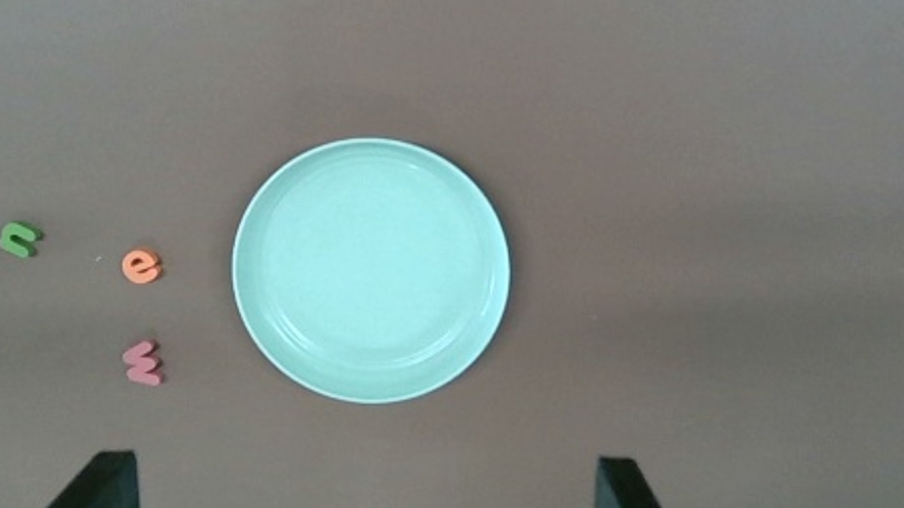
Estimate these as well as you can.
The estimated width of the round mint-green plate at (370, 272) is 20 cm.
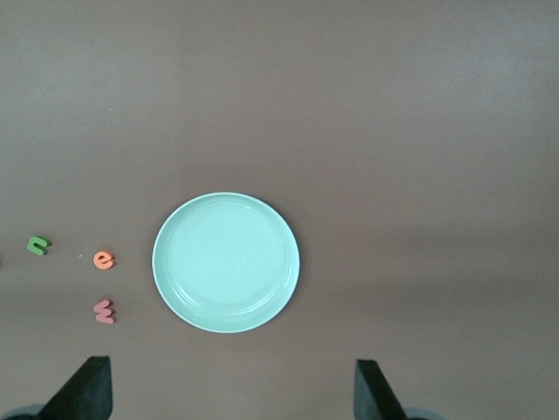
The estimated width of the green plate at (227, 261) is 20 cm.
